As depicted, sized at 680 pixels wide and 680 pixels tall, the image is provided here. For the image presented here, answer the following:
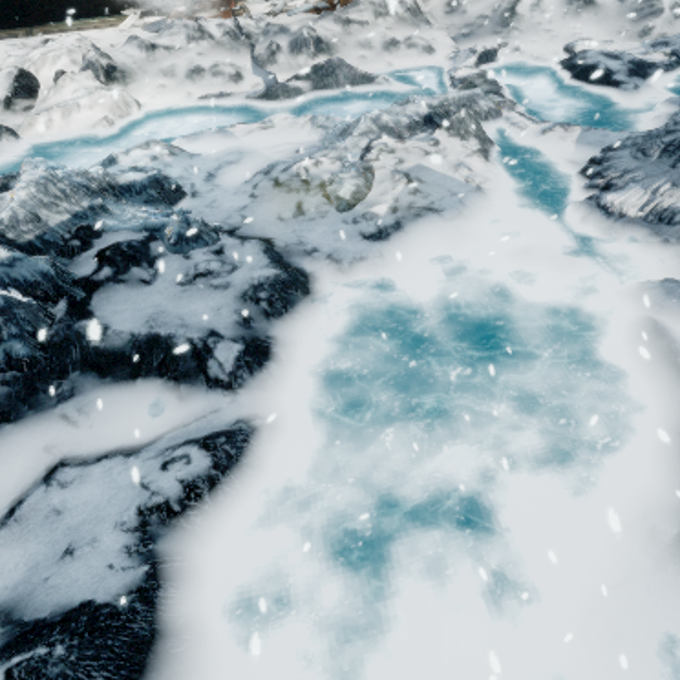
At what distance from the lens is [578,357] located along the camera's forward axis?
5486 mm

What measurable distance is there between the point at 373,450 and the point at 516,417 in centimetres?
128

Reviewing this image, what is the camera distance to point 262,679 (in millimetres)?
3741

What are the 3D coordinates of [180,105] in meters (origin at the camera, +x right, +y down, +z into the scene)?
(-3.56, -5.34, 13.32)

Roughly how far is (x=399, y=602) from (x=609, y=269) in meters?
4.45

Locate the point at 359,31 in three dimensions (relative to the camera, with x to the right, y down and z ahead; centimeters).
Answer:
(53, -804, 1478)

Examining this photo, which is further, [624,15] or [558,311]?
[624,15]

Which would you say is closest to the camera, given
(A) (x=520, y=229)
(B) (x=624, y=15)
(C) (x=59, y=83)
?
(A) (x=520, y=229)

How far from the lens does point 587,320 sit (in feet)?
19.2

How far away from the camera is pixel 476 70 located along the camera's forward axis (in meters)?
12.2

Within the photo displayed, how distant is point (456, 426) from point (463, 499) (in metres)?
0.75

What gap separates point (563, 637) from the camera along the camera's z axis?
3575 millimetres

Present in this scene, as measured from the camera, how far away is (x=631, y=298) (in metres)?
5.80

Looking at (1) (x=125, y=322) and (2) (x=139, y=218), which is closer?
(1) (x=125, y=322)

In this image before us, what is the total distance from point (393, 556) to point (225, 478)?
54.6 inches

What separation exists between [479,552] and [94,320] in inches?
164

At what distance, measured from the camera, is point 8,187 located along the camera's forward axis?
8.77 meters

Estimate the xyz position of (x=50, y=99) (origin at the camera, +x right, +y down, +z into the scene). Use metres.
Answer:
(-6.25, -5.27, 13.11)

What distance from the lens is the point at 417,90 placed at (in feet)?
41.4

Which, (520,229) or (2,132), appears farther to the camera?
(2,132)

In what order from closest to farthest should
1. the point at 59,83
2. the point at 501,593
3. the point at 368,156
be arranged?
the point at 501,593 → the point at 368,156 → the point at 59,83

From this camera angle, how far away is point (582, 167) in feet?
27.3

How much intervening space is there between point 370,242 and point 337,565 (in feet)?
13.2
